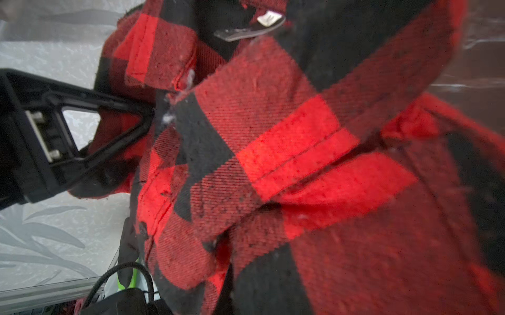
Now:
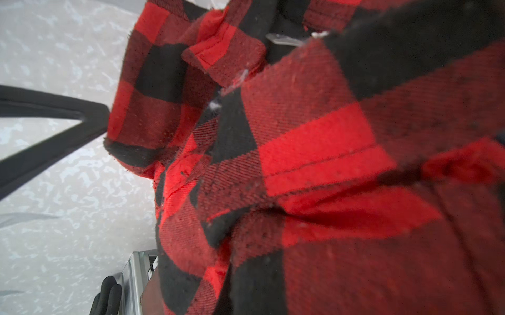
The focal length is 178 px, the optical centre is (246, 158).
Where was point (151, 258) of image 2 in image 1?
hidden
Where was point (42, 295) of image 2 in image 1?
[96, 212]
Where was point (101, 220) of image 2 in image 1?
hidden
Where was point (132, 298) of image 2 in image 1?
hidden
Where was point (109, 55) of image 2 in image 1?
hidden
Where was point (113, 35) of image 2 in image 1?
hidden
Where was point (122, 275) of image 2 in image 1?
hidden
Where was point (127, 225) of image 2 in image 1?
hidden
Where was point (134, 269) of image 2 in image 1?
hidden
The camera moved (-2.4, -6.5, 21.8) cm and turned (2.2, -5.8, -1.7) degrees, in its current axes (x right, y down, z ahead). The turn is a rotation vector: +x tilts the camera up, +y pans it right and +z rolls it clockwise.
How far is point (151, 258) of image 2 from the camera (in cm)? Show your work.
Match in image 1: hidden, so can't triangulate
Depth ≈ 32.8 cm
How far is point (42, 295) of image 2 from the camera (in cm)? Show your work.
Match in image 1: (96, 212)
Lens distortion: small, but non-square pixels can throw off triangulation
Depth ≈ 28.3 cm
